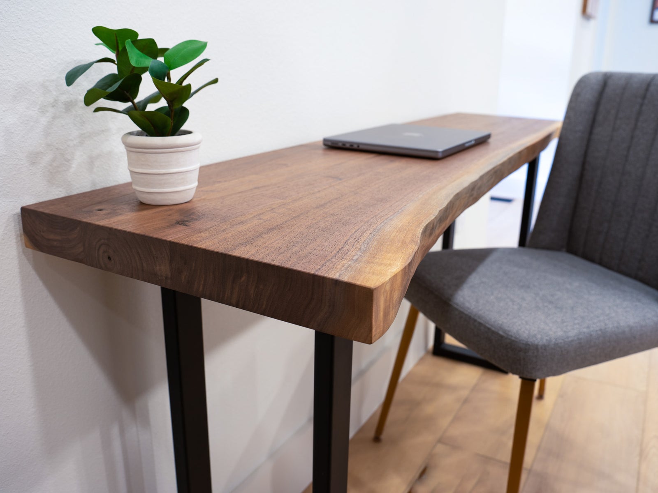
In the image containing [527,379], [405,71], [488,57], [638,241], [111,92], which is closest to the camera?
[111,92]

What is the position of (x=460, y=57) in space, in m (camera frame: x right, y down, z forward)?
(0.44, -0.63, 1.82)

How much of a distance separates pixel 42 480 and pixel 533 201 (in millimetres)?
1291

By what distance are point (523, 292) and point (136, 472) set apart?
75cm

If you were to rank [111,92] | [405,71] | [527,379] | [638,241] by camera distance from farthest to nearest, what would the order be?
[405,71], [638,241], [527,379], [111,92]

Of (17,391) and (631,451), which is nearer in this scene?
(17,391)

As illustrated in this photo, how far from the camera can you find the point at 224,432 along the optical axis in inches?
39.5

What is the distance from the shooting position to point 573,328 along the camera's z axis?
0.92 m

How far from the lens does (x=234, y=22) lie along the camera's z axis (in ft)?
2.87

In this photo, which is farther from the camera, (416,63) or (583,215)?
(416,63)

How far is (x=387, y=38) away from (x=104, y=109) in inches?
36.5

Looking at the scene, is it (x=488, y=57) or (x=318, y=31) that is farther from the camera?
(x=488, y=57)

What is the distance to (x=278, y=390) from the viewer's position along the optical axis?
3.78 feet

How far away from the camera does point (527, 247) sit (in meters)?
1.36

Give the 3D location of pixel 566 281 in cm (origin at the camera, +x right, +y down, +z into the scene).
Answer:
(48, 7, 110)

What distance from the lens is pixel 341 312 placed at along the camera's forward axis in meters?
0.43

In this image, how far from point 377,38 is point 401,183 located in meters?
0.68

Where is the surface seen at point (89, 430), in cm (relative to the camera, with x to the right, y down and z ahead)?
(-33, 25, 75)

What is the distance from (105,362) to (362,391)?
0.83 m

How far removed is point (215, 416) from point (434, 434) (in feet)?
2.28

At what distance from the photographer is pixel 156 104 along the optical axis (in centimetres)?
78

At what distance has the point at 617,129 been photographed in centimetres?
121

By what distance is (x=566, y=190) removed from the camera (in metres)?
1.30
